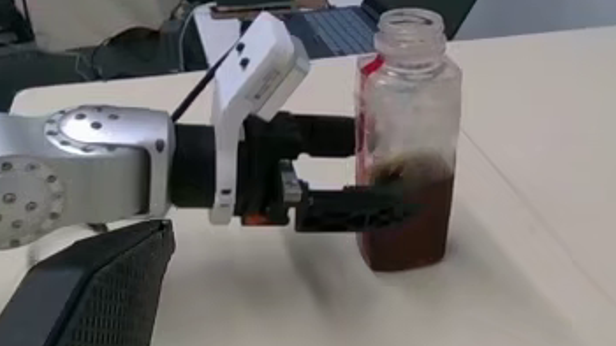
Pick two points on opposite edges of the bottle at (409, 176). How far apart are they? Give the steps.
True size ≈ 16.3 cm
Edges: (409, 9), (409, 269)
Size in pixels = 269 - 9 = 260 px
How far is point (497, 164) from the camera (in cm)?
56.4
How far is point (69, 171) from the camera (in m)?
0.336
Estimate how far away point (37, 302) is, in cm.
7.1
